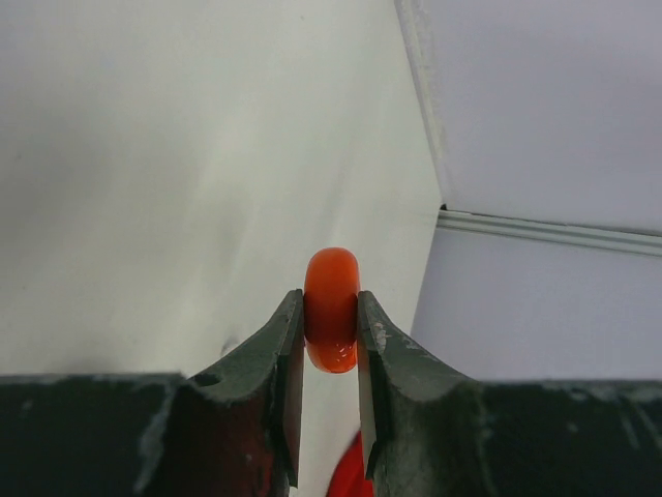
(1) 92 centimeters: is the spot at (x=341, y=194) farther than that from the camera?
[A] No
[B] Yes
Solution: [A]
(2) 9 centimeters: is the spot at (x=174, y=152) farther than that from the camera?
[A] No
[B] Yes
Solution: [B]
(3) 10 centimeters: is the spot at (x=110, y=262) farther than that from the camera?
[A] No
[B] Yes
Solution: [B]
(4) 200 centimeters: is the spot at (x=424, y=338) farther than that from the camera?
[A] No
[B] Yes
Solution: [A]
